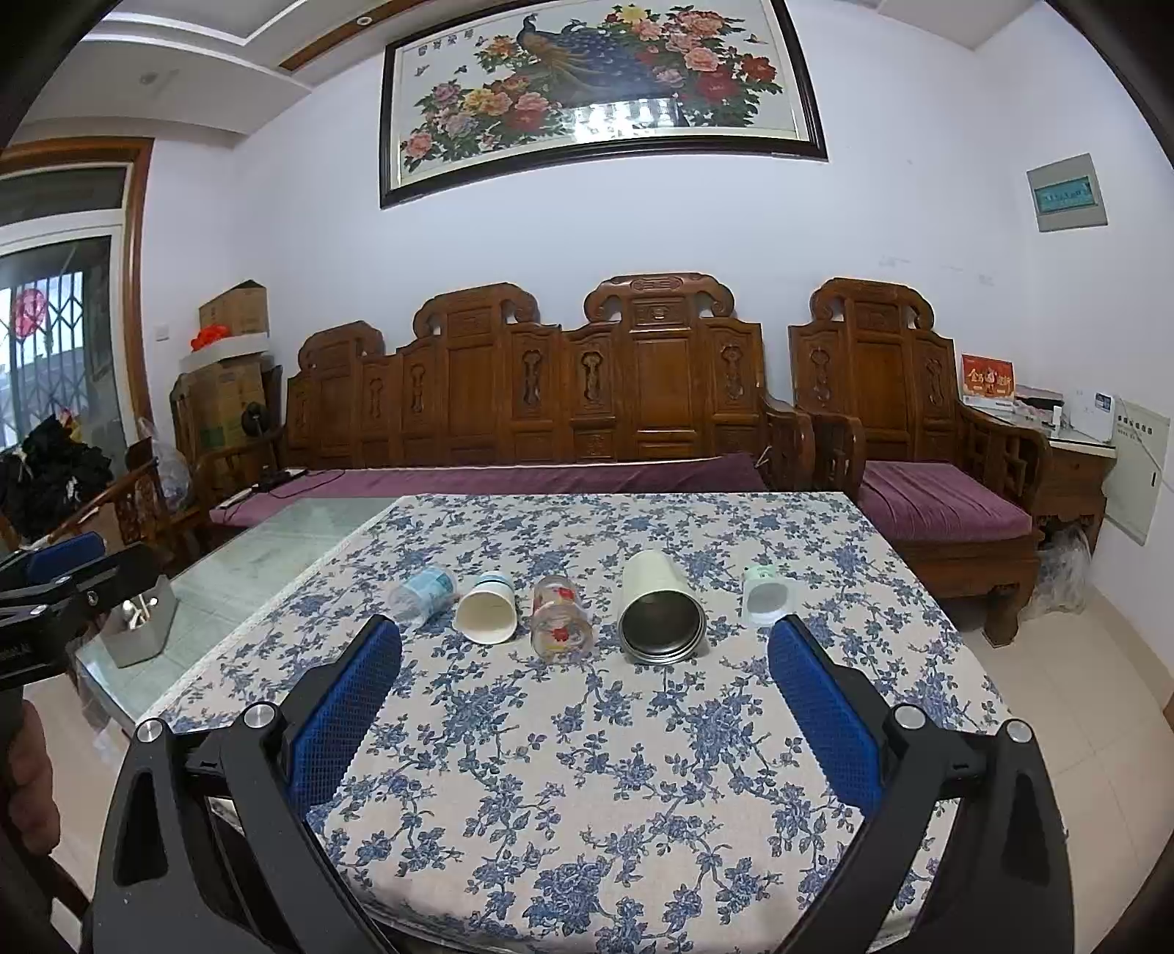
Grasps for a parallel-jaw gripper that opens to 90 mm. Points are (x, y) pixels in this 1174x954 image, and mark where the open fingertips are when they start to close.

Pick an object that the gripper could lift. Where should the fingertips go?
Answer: [[525, 611], [590, 608]]

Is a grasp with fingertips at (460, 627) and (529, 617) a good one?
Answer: No

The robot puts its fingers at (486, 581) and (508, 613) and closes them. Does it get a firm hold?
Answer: No

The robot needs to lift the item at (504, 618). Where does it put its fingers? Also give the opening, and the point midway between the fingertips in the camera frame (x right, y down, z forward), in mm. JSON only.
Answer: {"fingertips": [[450, 619], [522, 606]], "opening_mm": 87, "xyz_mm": [-114, 137, 503]}

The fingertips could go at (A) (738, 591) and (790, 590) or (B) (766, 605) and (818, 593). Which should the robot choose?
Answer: A

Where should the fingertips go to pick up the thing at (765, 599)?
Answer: [[732, 582], [790, 606]]

